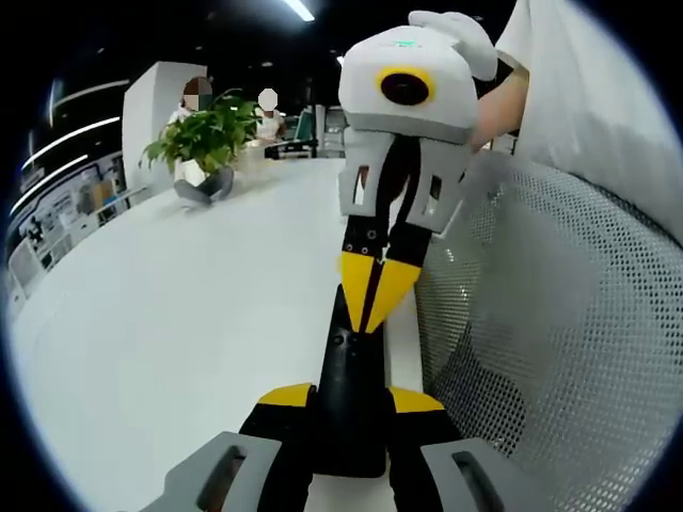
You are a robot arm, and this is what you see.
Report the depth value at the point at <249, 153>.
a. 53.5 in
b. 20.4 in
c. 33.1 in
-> b
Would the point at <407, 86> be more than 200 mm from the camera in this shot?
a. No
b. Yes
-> a
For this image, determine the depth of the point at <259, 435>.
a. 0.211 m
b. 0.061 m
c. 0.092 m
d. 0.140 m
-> b
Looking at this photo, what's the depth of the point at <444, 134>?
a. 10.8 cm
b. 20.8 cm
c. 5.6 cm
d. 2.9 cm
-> a
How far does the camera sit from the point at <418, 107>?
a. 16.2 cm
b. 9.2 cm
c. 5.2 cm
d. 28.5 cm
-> b
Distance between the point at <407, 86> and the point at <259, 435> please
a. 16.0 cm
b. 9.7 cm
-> a
